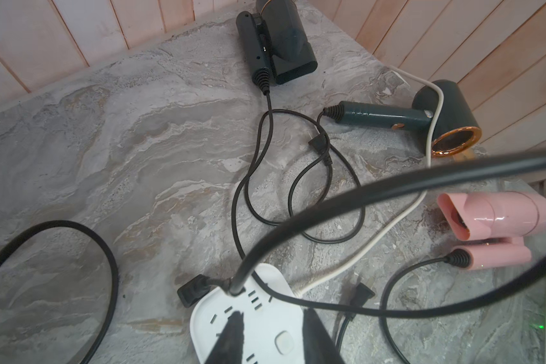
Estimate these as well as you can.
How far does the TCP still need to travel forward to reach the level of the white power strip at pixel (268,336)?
around 5.8 cm
